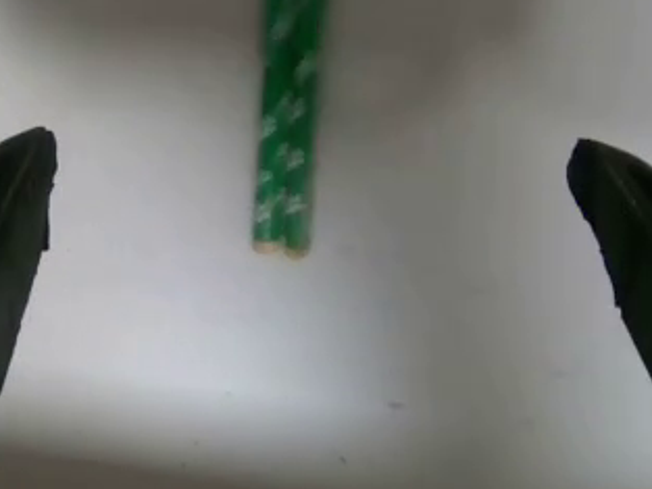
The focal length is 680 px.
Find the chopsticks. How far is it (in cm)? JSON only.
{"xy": [296, 113], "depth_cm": 16.4}
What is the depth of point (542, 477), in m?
0.20
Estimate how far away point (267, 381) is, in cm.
19.4
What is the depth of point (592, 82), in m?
0.16
